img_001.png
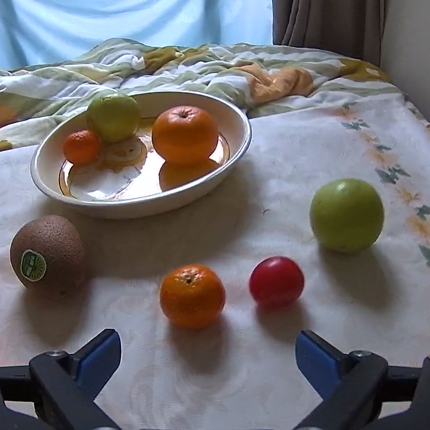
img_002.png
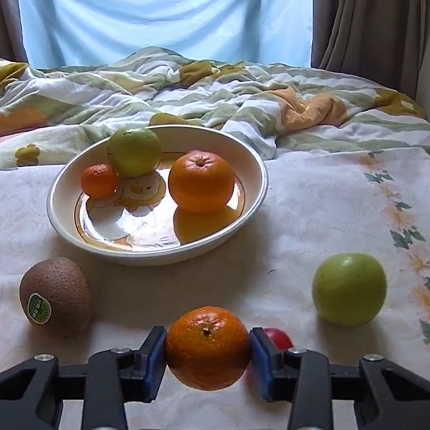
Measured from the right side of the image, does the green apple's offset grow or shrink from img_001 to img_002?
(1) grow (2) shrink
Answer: 1
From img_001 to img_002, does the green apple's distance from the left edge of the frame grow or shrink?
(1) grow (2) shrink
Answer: 2
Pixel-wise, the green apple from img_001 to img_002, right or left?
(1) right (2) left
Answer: 2
